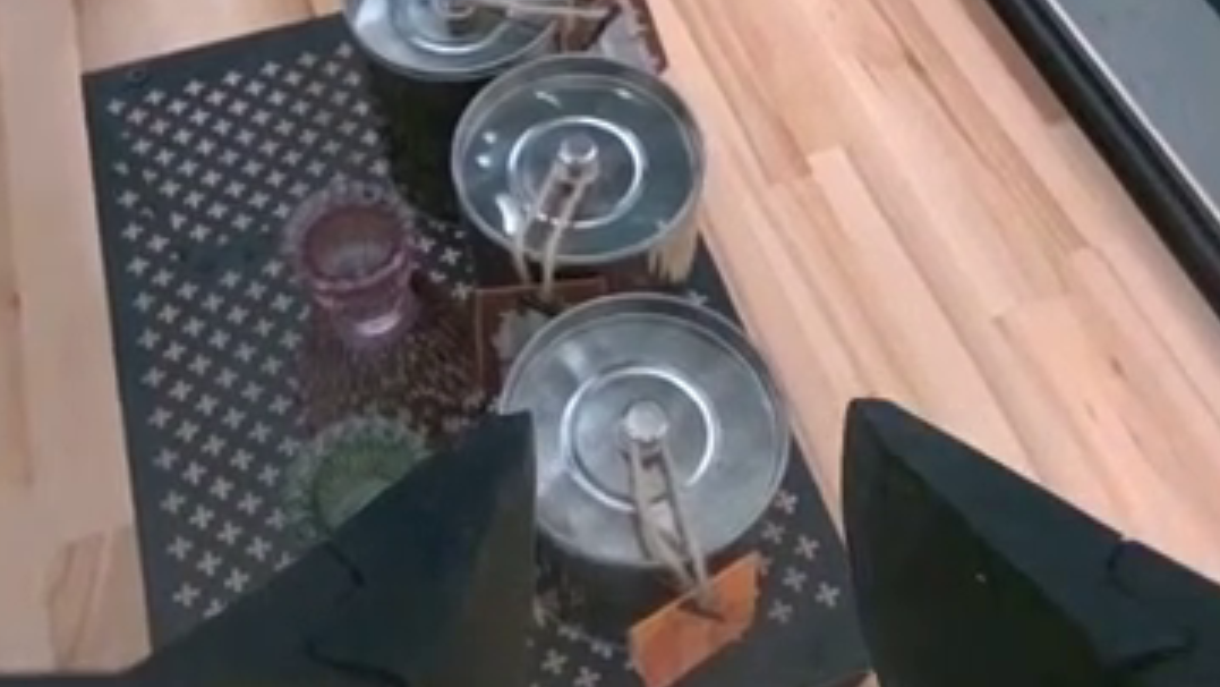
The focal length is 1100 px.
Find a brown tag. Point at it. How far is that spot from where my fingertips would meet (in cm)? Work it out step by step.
Where the fingertips would meet: at (703, 445), depth ≈ 10.9 cm
Brown tag: at (684, 630), depth ≈ 27.6 cm
Forward = object depth − fingertip depth = 27.6 − 10.9 = 16.7 cm
Right of the fingertips ≈ 1.2 cm
Down from the fingertips ≈ 7.5 cm
Total distance = √(forward² + right² + down²) = √(16.7² + 1.2² + 7.5²) = 18.3 cm
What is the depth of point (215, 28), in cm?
65.6
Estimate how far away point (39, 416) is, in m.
0.53
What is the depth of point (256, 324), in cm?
39.8
